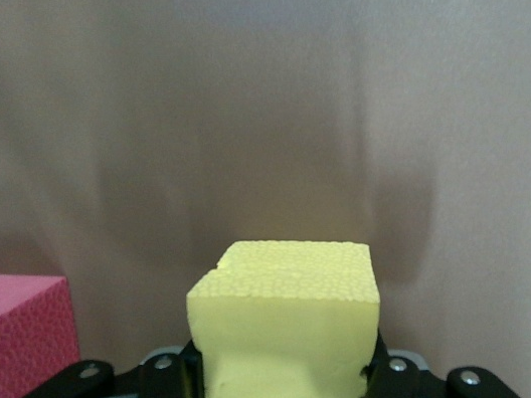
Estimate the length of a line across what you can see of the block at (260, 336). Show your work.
Actual size ~ 5.6 cm
Edge pixels: (192, 336), (376, 336)
Size in pixels = 376 - 192 = 184 px
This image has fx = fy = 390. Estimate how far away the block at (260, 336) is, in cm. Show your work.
Distance = focal length * actual size / size in pixels = 390 * 5.6 / 184 = 11.9 cm
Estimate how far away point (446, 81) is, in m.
0.15
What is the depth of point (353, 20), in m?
0.15
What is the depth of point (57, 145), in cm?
17.3
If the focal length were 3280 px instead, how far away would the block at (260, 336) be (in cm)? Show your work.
Distance = focal length * actual size / size in pixels = 3280 * 5.6 / 184 = 99.8 cm
